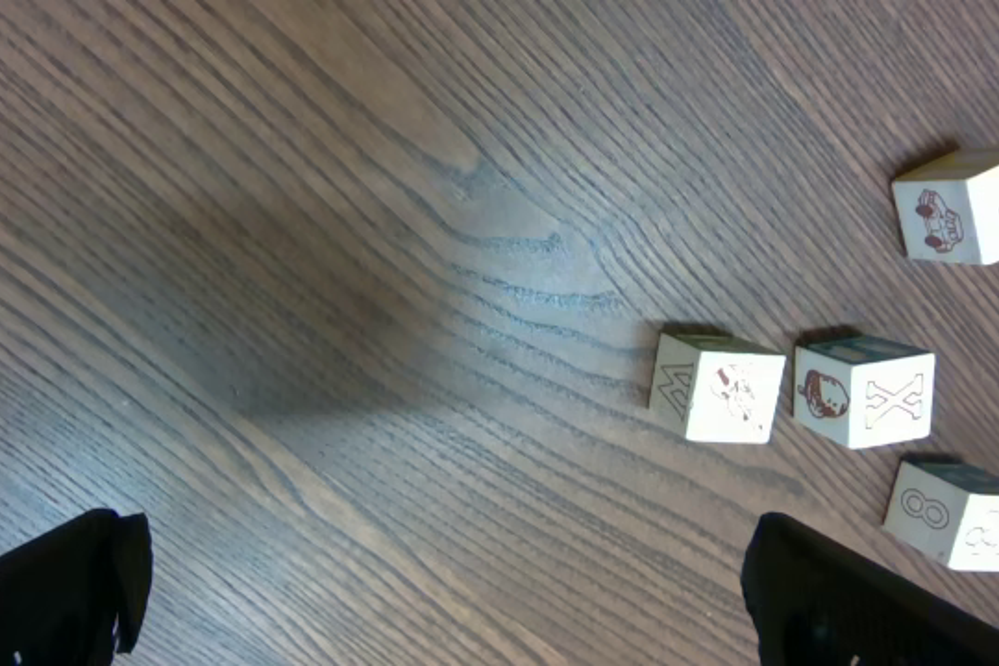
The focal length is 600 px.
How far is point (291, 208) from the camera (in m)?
0.201
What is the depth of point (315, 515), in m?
0.225
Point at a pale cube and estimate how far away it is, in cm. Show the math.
Pixel: (949, 515)
Opposite edges: (948, 564), (952, 462)
Apparent span = √((952 - 948)² + (564 - 462)²) = 102 px
Actual span ≈ 4.0 cm
Distance from the camera = focal length × actual span / apparent span = 600 × 4.0 / 102 = 23.5 cm
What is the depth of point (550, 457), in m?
0.230
